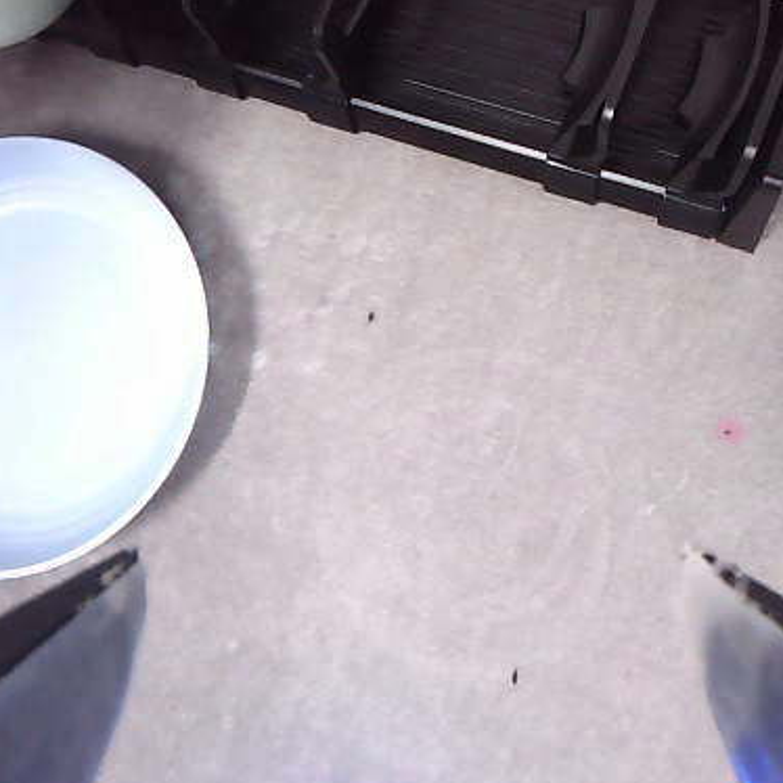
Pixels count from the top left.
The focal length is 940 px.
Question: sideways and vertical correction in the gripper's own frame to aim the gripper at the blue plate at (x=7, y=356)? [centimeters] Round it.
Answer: You'd move 20cm left and 7cm down.

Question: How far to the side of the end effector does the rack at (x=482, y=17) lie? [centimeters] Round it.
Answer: Approximately 2cm right.

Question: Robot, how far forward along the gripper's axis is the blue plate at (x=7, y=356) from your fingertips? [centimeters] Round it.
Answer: 31cm ahead.

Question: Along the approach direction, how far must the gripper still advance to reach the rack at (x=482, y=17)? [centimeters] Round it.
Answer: Approximately 34cm.

